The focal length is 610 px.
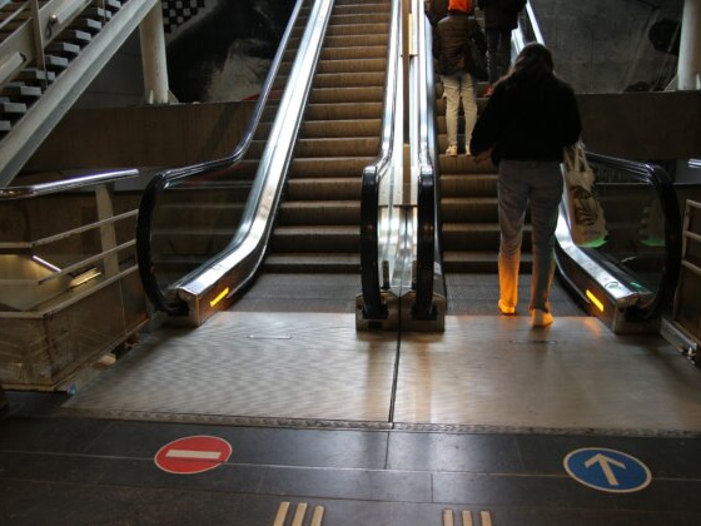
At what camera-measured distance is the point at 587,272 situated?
4097 mm

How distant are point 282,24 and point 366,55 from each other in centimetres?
477

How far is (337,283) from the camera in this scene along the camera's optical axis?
4.83 m

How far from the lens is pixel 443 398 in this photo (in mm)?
2800

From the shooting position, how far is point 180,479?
2.23 m

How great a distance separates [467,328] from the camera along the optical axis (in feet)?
12.0

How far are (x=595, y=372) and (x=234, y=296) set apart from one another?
2544 millimetres

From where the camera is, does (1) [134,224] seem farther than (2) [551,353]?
Yes

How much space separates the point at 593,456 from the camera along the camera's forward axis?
2.31 meters

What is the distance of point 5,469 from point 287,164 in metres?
4.21

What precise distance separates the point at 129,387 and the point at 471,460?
1.69 m

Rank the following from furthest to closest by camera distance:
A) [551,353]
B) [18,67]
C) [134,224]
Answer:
[18,67], [134,224], [551,353]

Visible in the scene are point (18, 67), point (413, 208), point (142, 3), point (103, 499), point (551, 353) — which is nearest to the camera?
point (103, 499)

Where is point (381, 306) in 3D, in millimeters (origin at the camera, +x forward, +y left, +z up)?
(3631, -183, -258)

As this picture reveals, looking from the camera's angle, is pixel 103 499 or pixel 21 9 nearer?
pixel 103 499

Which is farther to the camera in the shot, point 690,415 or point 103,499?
point 690,415

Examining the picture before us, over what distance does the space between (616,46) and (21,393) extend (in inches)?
425

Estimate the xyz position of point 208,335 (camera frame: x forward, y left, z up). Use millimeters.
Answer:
(3656, 854, -433)

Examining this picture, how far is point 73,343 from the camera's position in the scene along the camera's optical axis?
297 centimetres

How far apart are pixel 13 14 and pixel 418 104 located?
13.2 ft

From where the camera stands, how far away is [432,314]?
11.9 feet

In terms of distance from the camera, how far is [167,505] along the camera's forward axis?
6.83ft

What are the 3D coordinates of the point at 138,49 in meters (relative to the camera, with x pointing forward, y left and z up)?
(12.33, 4.30, 4.33)
